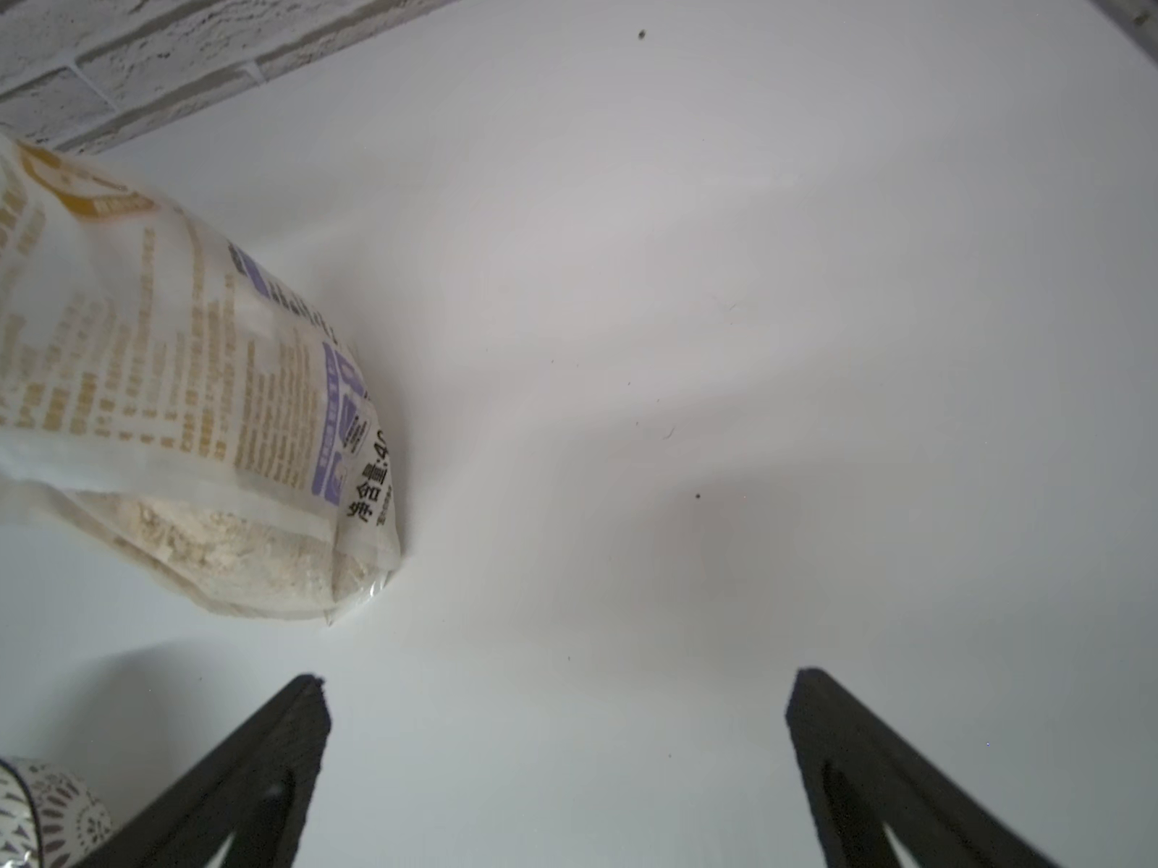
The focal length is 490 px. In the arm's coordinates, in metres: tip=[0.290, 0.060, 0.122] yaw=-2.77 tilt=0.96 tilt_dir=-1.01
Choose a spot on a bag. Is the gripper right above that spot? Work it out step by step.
Bag: at (124, 390)
Spot straight below the gripper: (643, 701)
Error right in the image ≈ -0.125 m
Error up in the image ≈ 0.072 m
Image right, in the arm's axes = (cos(yaw), sin(yaw)) = (cos(-2.77), sin(-2.77)) = (-0.932, -0.363)
Image up, in the arm's axes = (-sin(yaw), cos(yaw)) = (0.363, -0.932)
Move = error right × image right + error up × image up = -0.125 × (-0.932, -0.363) + 0.072 × (0.363, -0.932) = (0.143, -0.022) m
Target = tip + move = (0.290, 0.060) + (0.143, -0.022) = (0.433, 0.038) m
Length of the move = √(0.143² + (-0.022)²) = 0.145 m
Lined up (within 0.02 m)? 0.145 ≥ 0.02, so no
